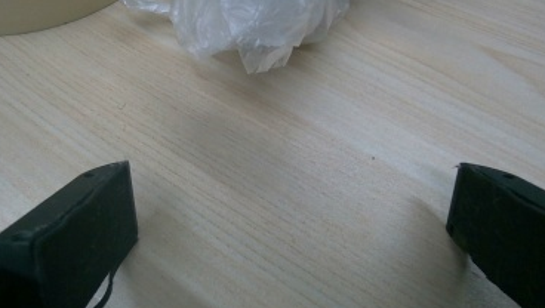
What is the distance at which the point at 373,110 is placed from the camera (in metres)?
0.119

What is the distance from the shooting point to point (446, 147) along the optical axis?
0.113 meters

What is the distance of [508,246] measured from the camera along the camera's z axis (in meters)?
0.070

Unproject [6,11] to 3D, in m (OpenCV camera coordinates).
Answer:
(-0.105, -0.056, 0.122)

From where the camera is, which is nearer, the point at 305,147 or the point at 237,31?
the point at 237,31

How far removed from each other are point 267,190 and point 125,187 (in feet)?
0.145

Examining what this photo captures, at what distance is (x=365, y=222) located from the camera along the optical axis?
0.328 ft

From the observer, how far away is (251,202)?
0.102 metres

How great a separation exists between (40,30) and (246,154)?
10.7cm

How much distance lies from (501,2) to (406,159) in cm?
9.8

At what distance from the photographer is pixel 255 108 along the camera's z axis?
0.387 ft

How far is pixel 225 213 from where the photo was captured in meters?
0.100

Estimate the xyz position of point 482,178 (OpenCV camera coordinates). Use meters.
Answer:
(0.049, 0.006, 0.076)

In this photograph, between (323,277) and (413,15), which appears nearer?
(323,277)

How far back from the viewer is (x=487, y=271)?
76mm

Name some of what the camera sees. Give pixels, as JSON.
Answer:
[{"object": "crumpled clear plastic wrapper", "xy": [259, 9]}]

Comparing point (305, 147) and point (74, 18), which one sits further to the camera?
point (74, 18)

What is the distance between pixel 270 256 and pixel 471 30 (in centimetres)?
12.7
